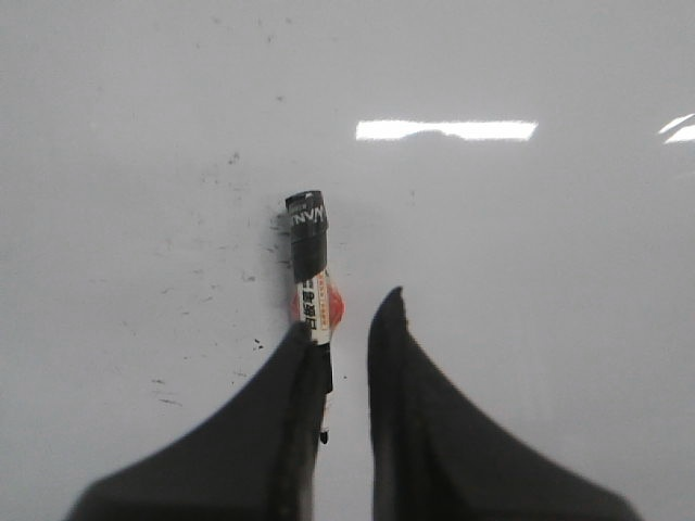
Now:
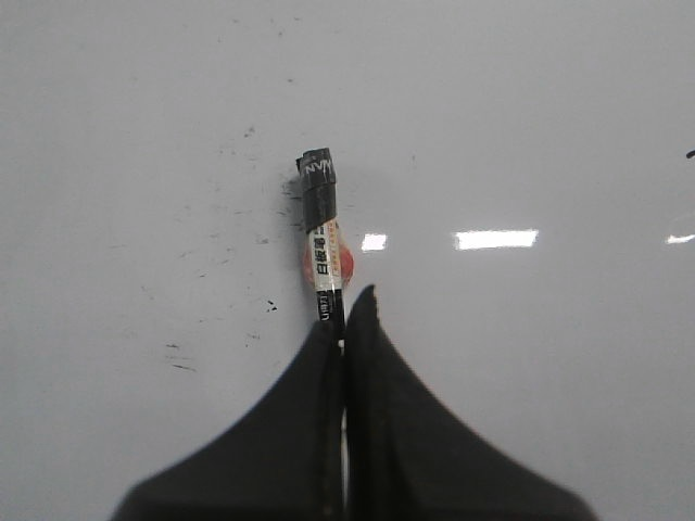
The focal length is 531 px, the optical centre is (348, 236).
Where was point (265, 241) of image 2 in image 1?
[252, 278]
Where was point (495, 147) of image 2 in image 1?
[503, 182]
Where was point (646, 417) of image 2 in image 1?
[621, 455]
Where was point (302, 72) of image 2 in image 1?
[293, 90]
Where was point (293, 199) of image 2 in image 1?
[282, 234]
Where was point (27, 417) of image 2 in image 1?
[16, 444]
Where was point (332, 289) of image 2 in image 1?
[320, 344]
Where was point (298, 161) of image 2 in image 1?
[287, 201]
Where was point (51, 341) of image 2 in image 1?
[33, 373]
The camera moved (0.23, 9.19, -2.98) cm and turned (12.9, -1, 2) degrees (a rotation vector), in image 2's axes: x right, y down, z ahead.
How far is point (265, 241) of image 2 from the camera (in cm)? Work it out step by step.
In image 1: (252, 278)
Lens distortion: small
Without the rotation = (252, 278) rotated by (-12.9, 1, -2) degrees = (261, 406)
Parallax in y = 406 - 241 = 165 px
Pixels from centre = 406 - 236 = 170 px
Depth = (focal length * move down - pixels from centre * move ahead) / parallax = (531 * 9.19 - 170 * (-2.98)) / 165 = (4879.89 - (-506.6)) / 165 = 5386.49 / 165 = 32.6 cm
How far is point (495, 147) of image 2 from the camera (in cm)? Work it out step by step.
In image 1: (503, 182)
Lens distortion: small
Without the rotation = (503, 182) rotated by (-12.9, 1, -2) degrees = (513, 296)
Parallax in y = 296 - 147 = 149 px
Pixels from centre = 296 - 236 = 60 px
Depth = (focal length * move down - pixels from centre * move ahead) / parallax = (531 * 9.19 - 60 * (-2.98)) / 149 = (4879.89 - (-178.8)) / 149 = 5058.69 / 149 = 34.0 cm
